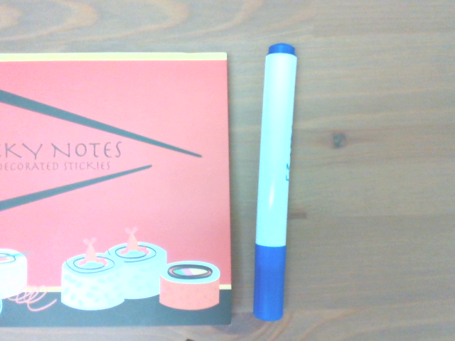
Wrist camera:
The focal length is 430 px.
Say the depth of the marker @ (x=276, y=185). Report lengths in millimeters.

202mm

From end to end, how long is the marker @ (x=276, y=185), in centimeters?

13.0cm

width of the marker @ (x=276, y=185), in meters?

0.015m

